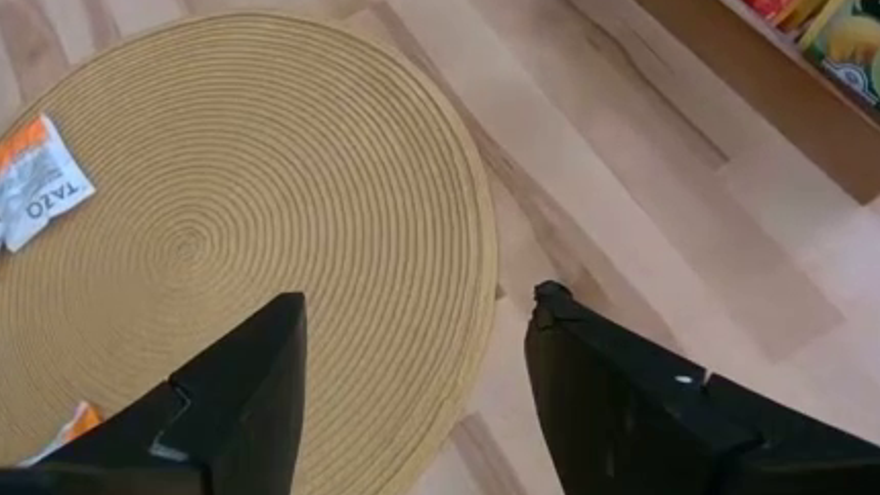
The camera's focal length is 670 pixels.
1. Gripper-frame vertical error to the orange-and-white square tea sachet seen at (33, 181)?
The up/down move of the end effector in its own frame that lines it up with the orange-and-white square tea sachet seen at (33, 181) is 3.1 inches down.
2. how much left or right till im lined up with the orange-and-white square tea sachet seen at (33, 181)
Roughly 9.1 inches left for the orange-and-white square tea sachet seen at (33, 181).
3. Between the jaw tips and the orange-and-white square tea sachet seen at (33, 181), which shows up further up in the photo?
The orange-and-white square tea sachet seen at (33, 181) is further up in the photo.
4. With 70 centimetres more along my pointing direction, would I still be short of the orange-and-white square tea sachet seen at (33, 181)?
nope
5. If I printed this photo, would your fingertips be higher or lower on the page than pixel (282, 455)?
In the photo, the fingertips appear higher than pixel (282, 455).
